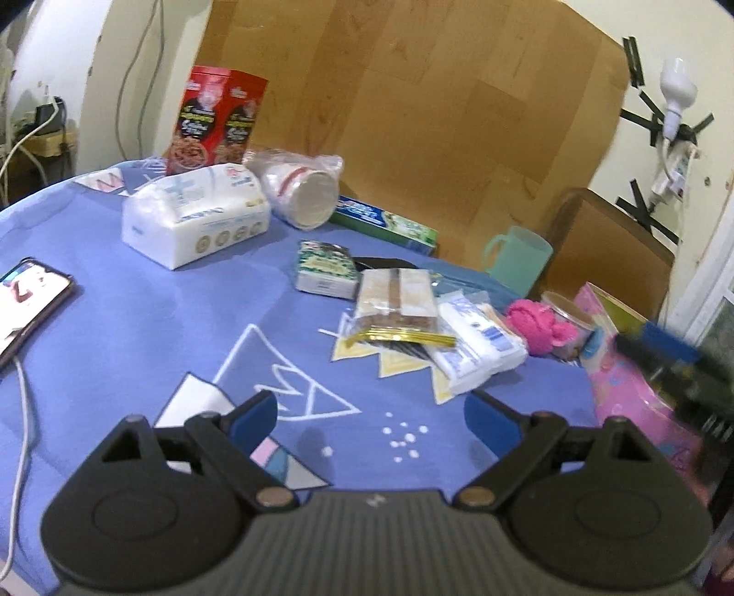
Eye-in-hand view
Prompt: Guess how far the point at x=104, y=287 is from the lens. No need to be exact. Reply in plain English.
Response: Close to 20 centimetres.

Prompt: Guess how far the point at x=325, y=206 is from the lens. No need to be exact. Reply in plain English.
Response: Close to 44 centimetres.

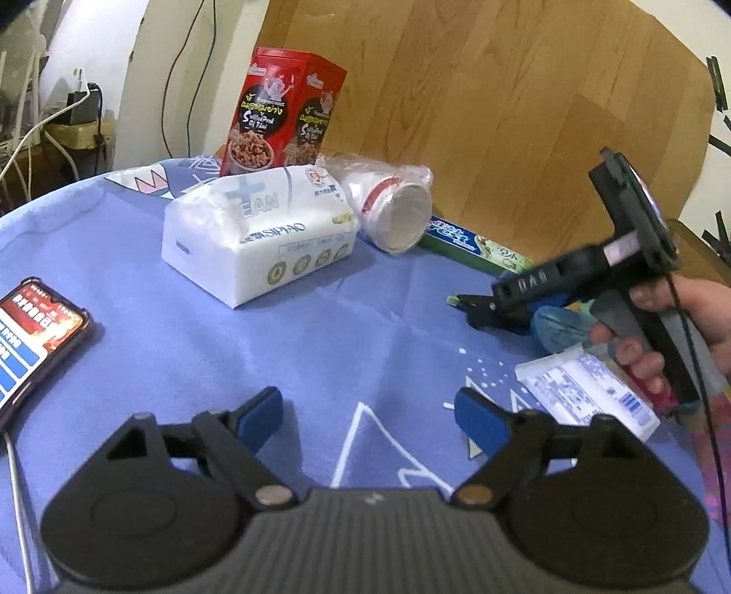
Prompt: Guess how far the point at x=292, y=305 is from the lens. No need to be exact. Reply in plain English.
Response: Close to 21 centimetres.

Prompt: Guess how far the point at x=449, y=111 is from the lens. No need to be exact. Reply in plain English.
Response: Close to 40 centimetres.

